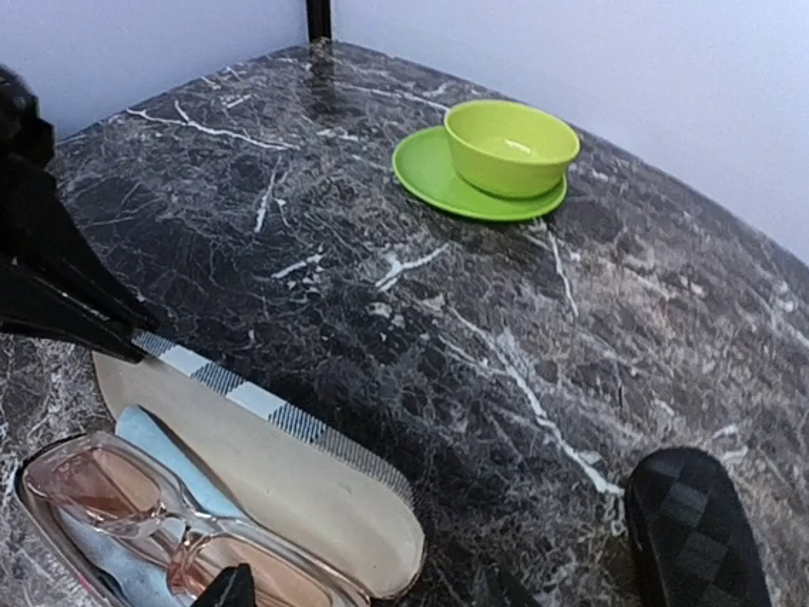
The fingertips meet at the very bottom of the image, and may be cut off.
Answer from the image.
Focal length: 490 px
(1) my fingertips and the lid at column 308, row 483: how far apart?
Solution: I'd put it at 2.1 inches.
